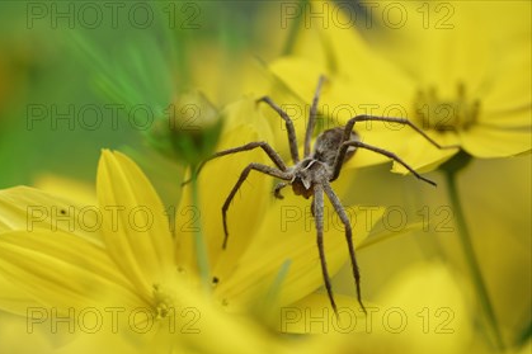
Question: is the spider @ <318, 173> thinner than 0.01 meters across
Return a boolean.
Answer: false

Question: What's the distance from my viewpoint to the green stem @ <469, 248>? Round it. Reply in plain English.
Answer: About 0.26 meters from the camera.

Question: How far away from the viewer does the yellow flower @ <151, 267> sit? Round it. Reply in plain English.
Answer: Depth: 0.25 meters.

